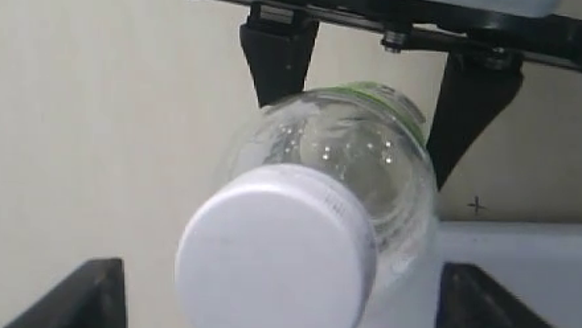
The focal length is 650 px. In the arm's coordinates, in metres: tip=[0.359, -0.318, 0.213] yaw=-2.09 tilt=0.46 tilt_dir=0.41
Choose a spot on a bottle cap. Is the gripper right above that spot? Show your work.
Bottle cap: pixel (275, 267)
Spot straight below the gripper: (294, 304)
Offset right in the image ~ -0.005 m
Offset up in the image ~ 0.006 m
Image right, in the arm's axes = (cos(yaw), sin(yaw)) = (cos(-2.09), sin(-2.09)) = (-0.496, -0.868)
Image up, in the arm's axes = (-sin(yaw), cos(yaw)) = (0.868, -0.496)
Move = offset right * image right + offset up * image up = -0.005 * (-0.496, -0.868) + 0.006 * (0.868, -0.496) = (0.008, 0.001) m
New position = tip + move = (0.359, -0.318) + (0.008, 0.001) = (0.367, -0.317) m
Length of the move = sqrt(0.008**2 + 0.001**2) = 0.008 m
Lined up (within 0.02 m)? 0.008 < 0.02, so yes
